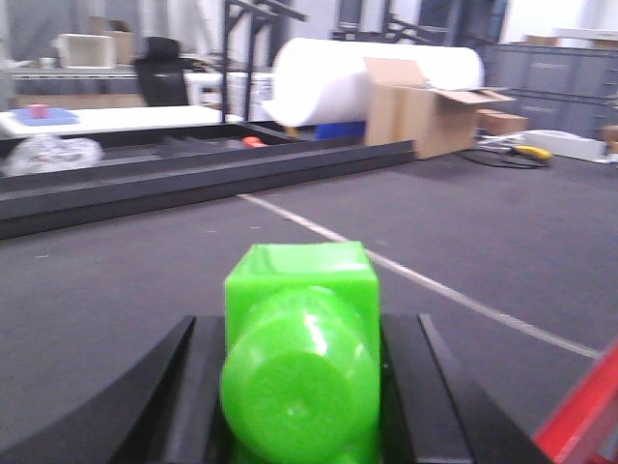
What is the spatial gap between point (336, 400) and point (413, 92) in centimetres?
180.8

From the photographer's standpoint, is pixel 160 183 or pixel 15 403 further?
pixel 160 183

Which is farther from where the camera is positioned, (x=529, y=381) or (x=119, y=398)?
(x=529, y=381)

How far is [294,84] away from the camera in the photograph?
210.2cm

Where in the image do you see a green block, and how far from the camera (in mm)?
(301,359), 87 mm

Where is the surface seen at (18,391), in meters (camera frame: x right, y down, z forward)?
(-0.316, 0.204, 0.543)

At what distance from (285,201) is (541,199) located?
0.742 m

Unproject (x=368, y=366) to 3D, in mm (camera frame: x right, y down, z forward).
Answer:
(14, 30, 92)

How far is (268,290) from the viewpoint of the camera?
101mm

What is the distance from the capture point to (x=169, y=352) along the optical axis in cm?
10.5

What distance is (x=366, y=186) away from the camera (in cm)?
144.8

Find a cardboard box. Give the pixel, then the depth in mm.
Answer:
(425, 110), 1767 mm

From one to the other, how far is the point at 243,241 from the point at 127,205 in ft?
0.971

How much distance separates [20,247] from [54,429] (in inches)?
38.35

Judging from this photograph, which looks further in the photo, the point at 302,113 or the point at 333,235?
the point at 302,113

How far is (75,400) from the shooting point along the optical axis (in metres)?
0.520

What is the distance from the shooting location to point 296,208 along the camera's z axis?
1.220 meters

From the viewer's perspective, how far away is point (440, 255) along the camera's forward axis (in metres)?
0.971

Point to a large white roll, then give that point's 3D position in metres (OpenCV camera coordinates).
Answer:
(328, 72), at (0.125, -0.560, 1.941)

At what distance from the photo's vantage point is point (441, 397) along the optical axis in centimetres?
8.8
